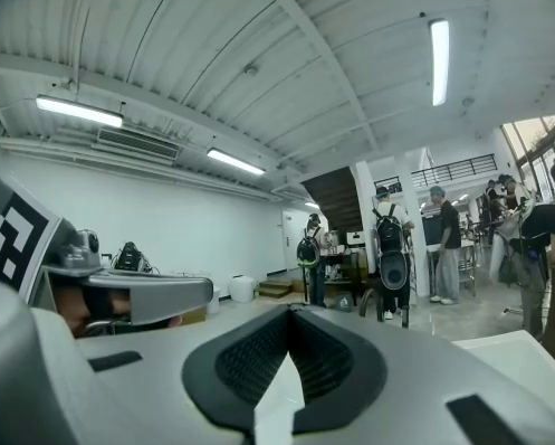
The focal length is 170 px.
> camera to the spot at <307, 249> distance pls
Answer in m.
It's about 2.376 m away.
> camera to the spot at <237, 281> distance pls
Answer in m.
It's about 3.363 m away.
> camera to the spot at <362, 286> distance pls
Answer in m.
It's about 2.740 m away.
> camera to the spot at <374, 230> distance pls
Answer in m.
It's about 1.932 m away.
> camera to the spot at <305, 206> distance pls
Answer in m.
It's about 6.292 m away.
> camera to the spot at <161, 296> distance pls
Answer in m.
It's about 0.108 m away.
